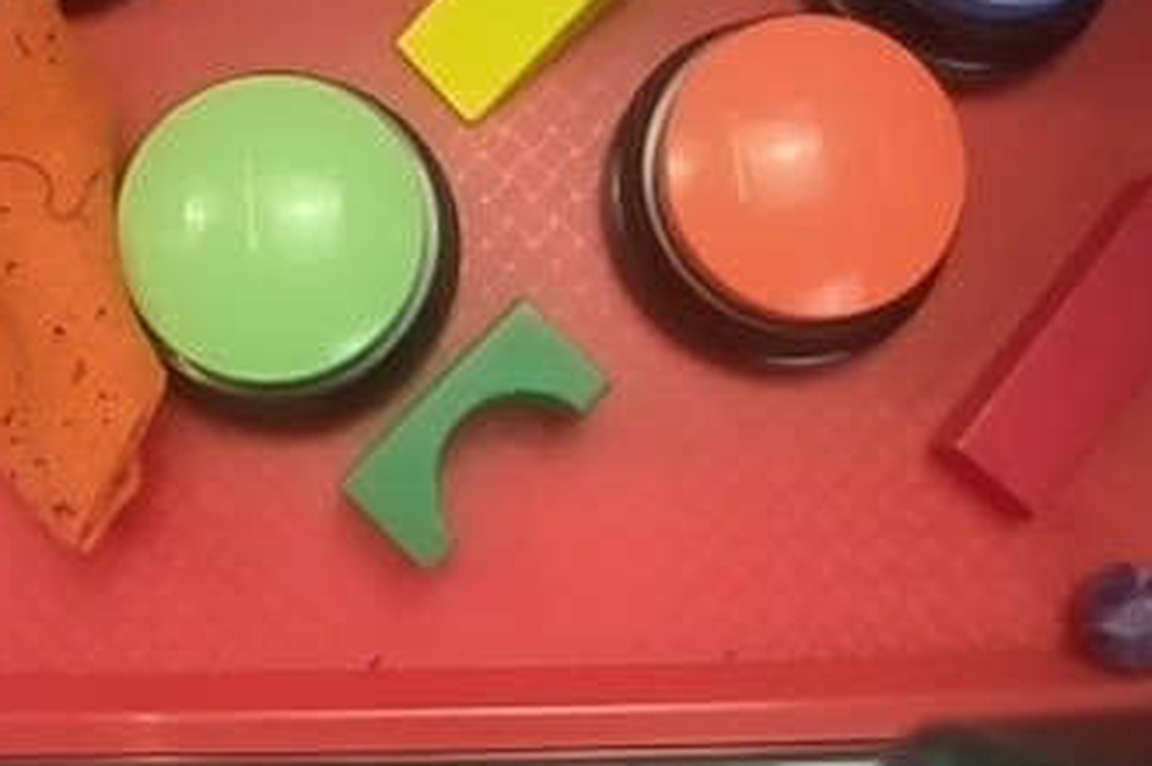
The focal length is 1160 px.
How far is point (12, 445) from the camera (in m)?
0.272
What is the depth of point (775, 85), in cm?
25.9
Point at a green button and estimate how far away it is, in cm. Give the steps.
Position in the image: (281, 222)
Edge pixels: (120, 234), (435, 234)
Apparent span = 435 - 120 = 315 px
True span: about 7.0 cm
Depth = focal length * true span / apparent span = 1160 * 7.0 / 315 = 25.8 cm
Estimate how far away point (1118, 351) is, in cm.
28.2
